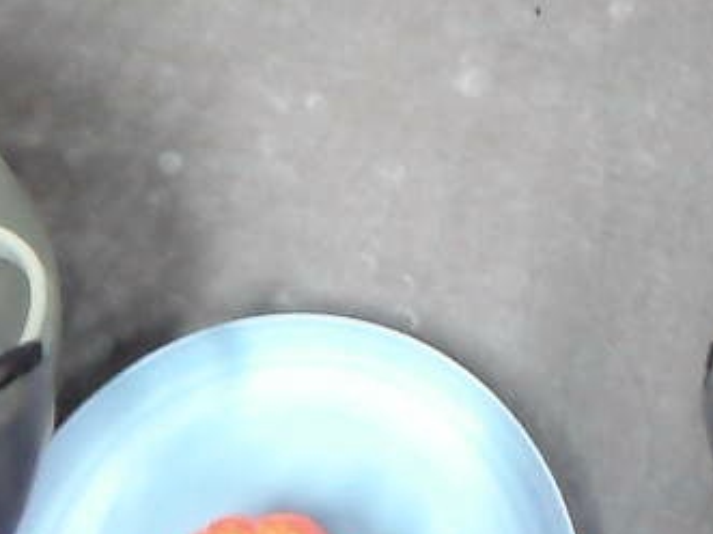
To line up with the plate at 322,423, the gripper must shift left.
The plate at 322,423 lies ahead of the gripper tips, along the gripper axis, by 19.3 cm.
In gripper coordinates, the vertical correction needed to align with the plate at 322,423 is 14.6 cm down.
